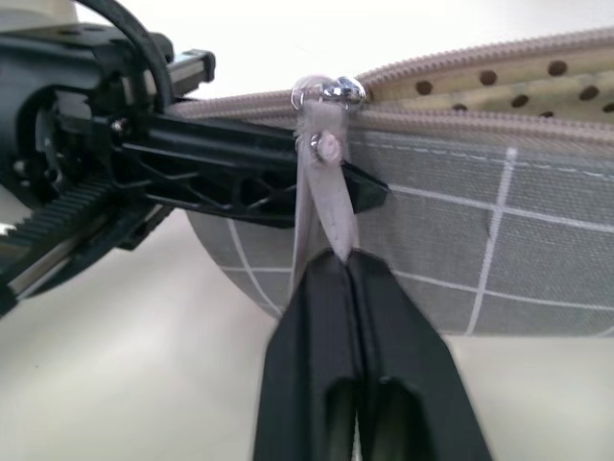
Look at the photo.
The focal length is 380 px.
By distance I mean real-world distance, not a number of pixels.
[request] Distance of the spot at (x=349, y=333) relative to the spot at (x=511, y=288)?
[reply] 0.08 meters
[request] how far away is the spot at (x=20, y=172) from the camera in this shot
[reply] 0.10 meters
[request] So how far away from us is the metal slider in this picture?
[reply] 0.09 meters
